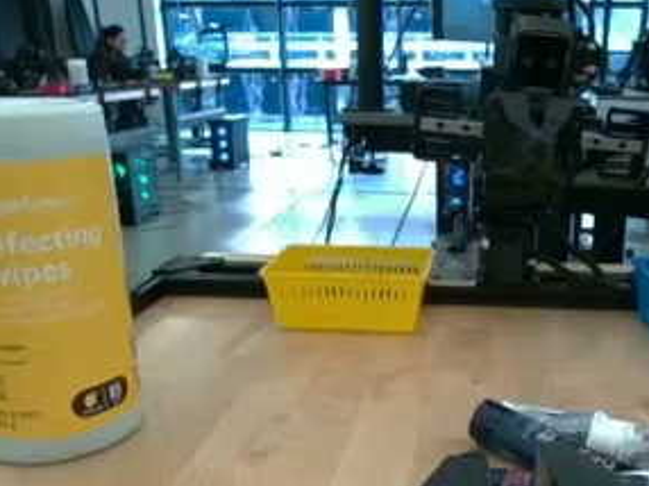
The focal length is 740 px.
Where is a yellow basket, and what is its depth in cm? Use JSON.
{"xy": [343, 287], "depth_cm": 66.5}
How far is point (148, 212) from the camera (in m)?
3.816
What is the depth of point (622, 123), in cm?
59.8
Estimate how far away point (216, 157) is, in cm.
465.9
